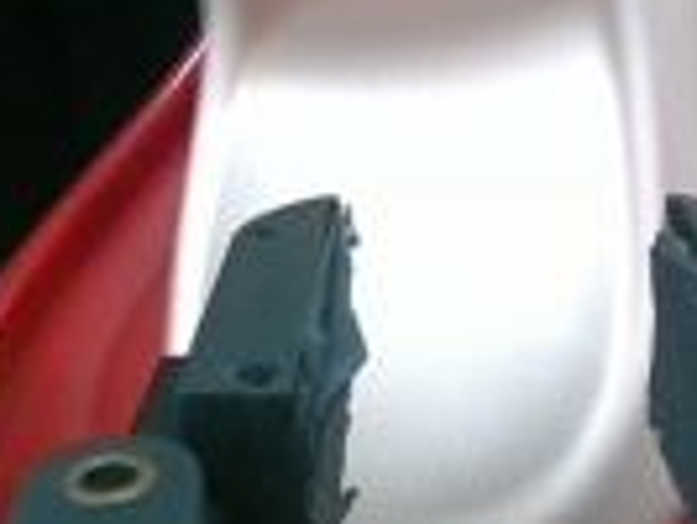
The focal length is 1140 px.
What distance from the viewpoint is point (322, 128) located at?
20.2 centimetres

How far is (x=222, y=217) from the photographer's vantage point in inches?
7.75

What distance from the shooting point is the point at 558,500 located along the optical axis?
0.15 m

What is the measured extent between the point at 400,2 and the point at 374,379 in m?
0.09

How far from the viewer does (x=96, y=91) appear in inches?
52.03

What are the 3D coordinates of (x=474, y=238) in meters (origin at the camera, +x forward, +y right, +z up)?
(0.174, 0.019, 0.004)

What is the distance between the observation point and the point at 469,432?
15.6cm

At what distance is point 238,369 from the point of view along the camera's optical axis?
0.08m

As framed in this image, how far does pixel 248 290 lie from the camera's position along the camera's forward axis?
8.9 cm

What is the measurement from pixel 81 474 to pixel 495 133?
12.5 cm

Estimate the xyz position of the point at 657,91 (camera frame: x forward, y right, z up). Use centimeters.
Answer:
(17.8, 4.9, 2.7)

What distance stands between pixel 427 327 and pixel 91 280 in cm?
8.4

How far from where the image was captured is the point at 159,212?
226 millimetres

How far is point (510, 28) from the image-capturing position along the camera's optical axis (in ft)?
0.66

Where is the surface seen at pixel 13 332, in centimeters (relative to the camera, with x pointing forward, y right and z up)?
(21.9, -6.3, -1.3)

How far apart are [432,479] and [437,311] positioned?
26 mm

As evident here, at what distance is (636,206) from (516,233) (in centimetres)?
1.8
